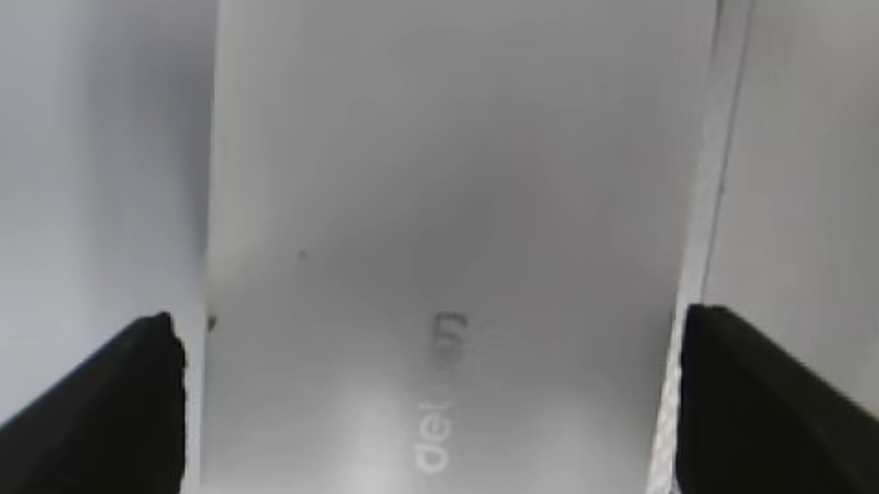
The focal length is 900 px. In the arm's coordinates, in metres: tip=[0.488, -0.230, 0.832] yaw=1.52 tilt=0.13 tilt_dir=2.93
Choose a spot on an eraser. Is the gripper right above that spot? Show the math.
Eraser: at (455, 235)
Where the gripper would land: (427, 349)
Offset right in the picture ≈ 0.003 m
Offset up in the picture ≈ 0.017 m
Picture right, in the arm's axes = (cos(yaw), sin(yaw)) = (cos(1.52), sin(1.52)) = (0.051, 0.999)
Picture up, in the arm's axes = (-sin(yaw), cos(yaw)) = (-0.999, 0.051)
Move = offset right × picture right + offset up × picture up = 0.003 × (0.051, 0.999) + 0.017 × (-0.999, 0.051) = (-0.017, 0.004) m
Target = tip + move = (0.488, -0.230) + (-0.017, 0.004) = (0.471, -0.226) m
Length of the move = √((-0.017)² + 0.004²) = 0.017 m
Lined up (within 0.02 m)? 0.017 < 0.02, so yes
